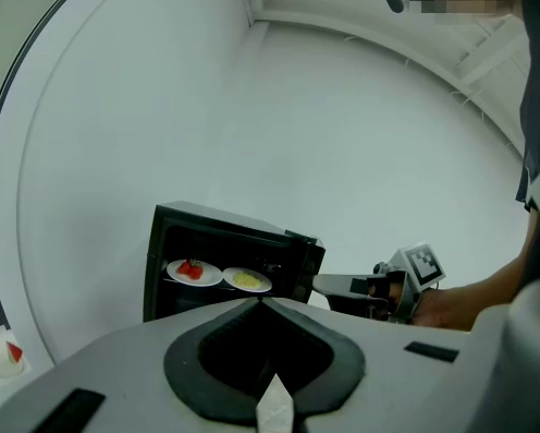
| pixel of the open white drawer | Not in view. |
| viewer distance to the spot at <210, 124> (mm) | 972 |
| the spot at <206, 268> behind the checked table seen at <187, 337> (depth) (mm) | Not in this picture. |
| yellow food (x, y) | <248, 280> |
